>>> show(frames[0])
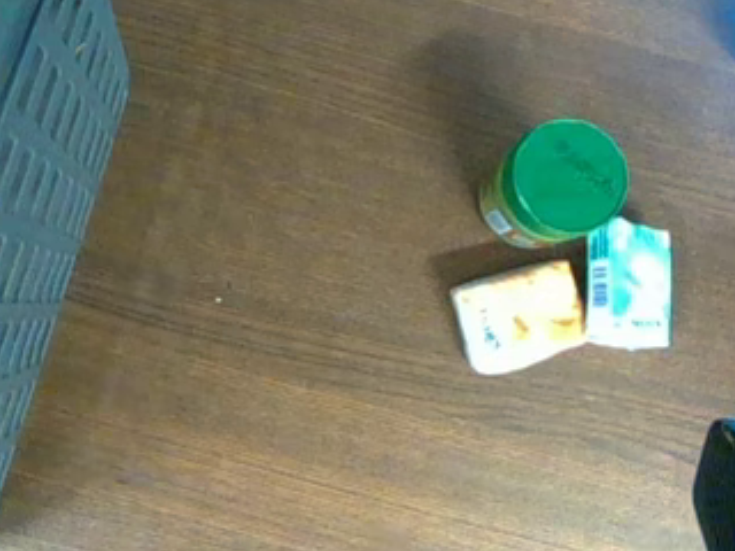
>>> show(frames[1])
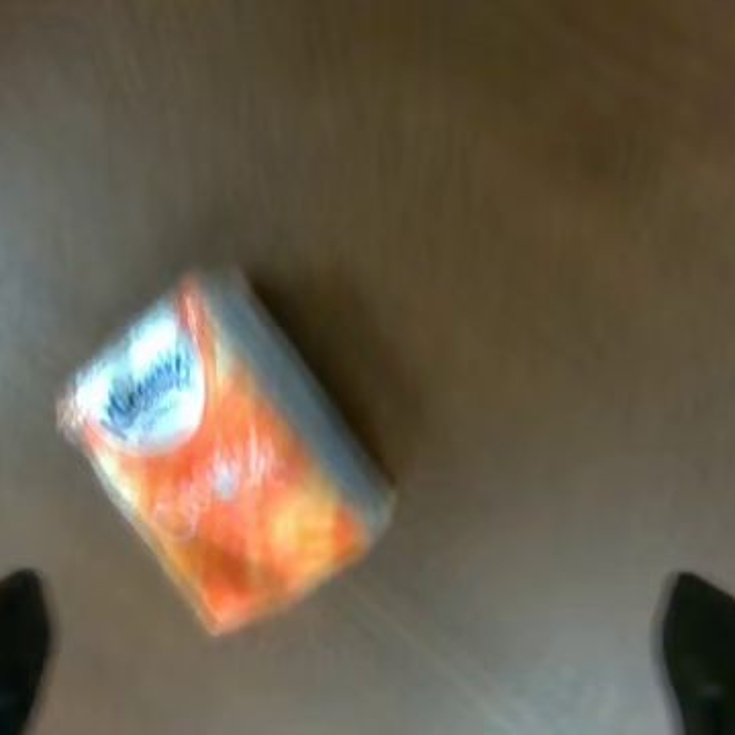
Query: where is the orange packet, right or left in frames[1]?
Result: left
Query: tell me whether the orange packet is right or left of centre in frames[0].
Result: right
